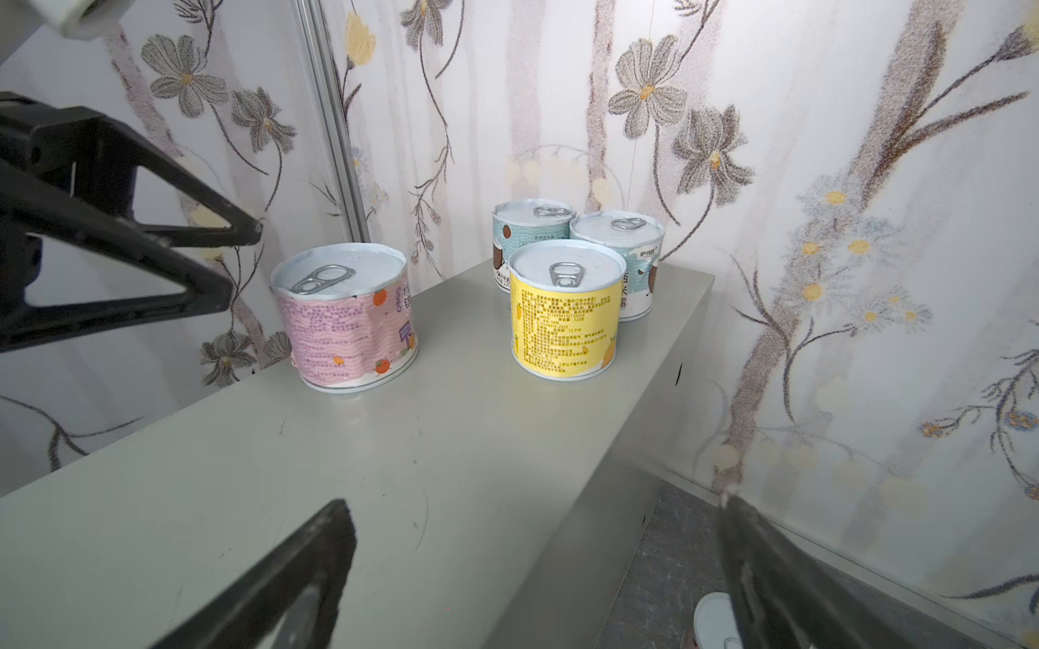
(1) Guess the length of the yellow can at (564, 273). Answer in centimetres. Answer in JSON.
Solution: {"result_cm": 10}
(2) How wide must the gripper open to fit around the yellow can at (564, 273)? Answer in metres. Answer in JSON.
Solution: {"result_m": 0.07}
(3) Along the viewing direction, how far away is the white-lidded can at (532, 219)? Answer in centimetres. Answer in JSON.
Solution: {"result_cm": 32}
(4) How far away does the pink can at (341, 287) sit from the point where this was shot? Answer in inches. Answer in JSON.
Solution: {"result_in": 8}
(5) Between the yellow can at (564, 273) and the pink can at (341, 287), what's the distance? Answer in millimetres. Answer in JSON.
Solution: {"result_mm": 129}
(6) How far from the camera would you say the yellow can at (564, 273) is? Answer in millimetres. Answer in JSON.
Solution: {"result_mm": 225}
